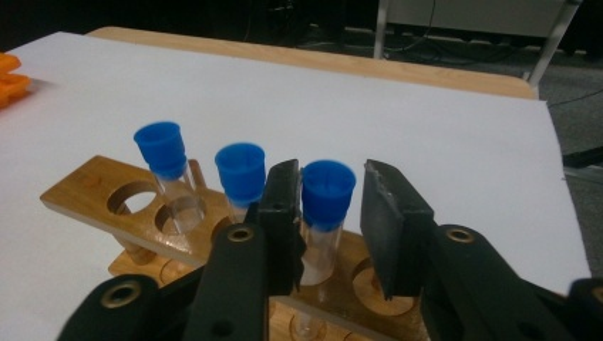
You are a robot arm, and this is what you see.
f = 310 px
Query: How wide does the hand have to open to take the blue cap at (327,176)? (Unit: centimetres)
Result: Approximately 1.3 cm
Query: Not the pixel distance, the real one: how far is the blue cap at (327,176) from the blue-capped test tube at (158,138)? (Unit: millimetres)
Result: Approximately 71 mm
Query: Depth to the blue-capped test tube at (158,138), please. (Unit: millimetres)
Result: Approximately 117 mm
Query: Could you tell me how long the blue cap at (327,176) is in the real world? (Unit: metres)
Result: Approximately 0.020 m
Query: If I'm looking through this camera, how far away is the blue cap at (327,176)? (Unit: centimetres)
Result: Approximately 8.4 cm
